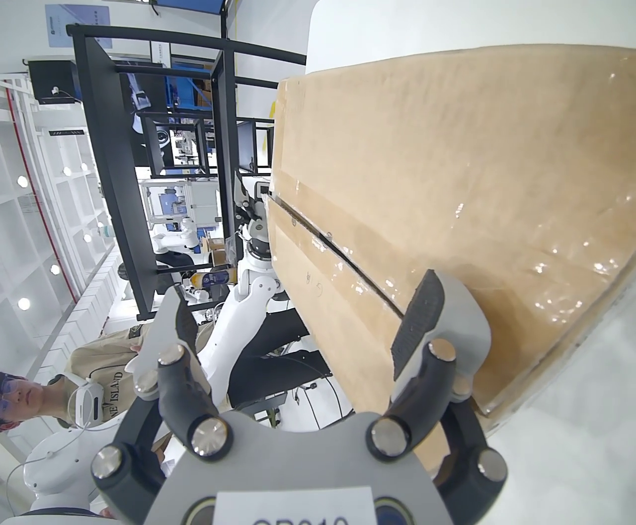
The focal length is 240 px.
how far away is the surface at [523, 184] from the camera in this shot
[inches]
~2.9 inches
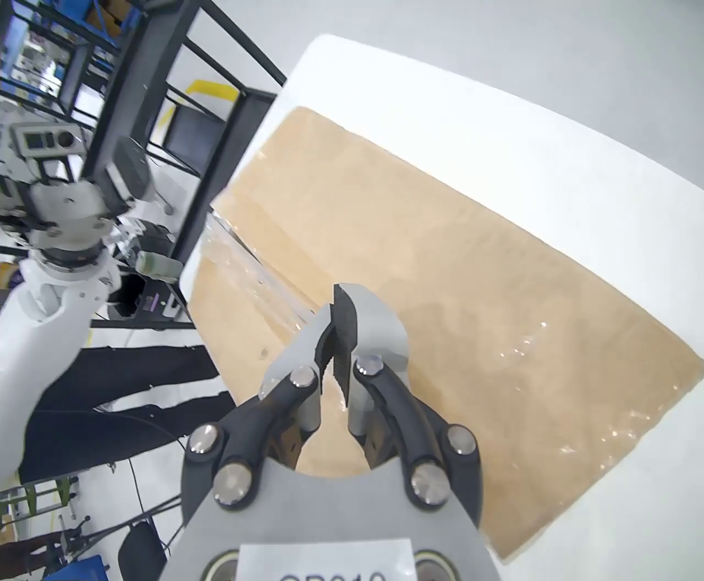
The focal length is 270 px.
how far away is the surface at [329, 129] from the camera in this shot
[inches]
~8.2 inches
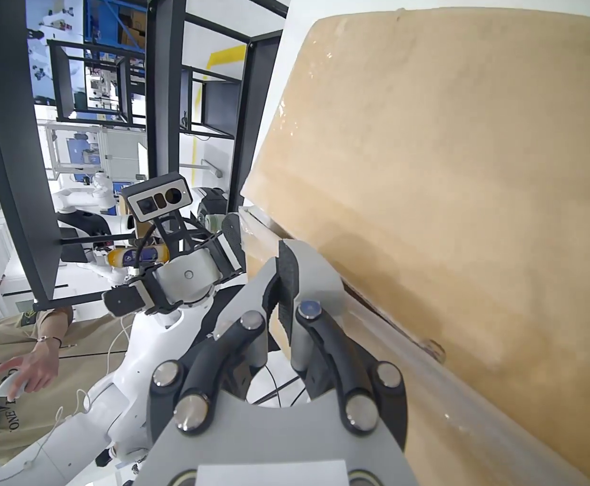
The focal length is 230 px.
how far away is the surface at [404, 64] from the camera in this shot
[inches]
~3.8 inches
